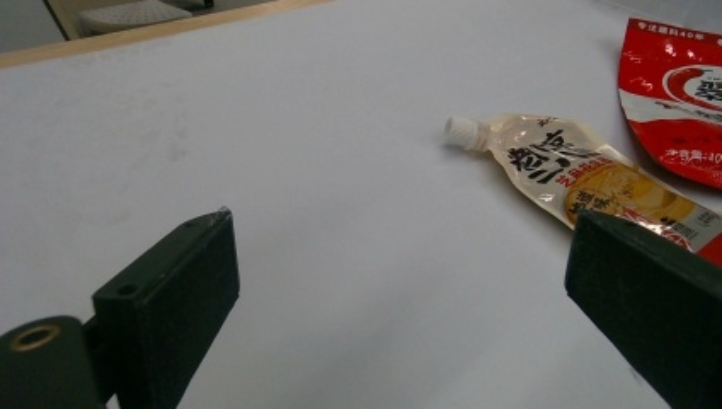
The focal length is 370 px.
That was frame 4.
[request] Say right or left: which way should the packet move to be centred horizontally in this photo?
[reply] left
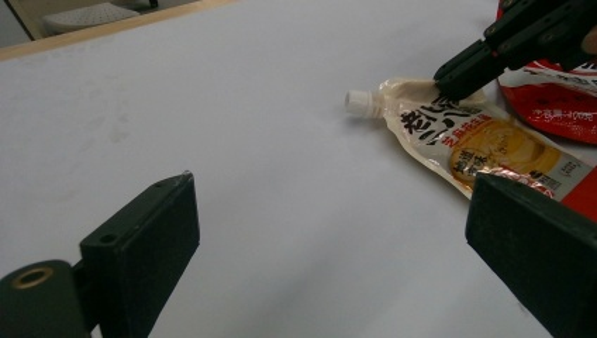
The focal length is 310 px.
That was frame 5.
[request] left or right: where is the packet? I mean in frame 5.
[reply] right
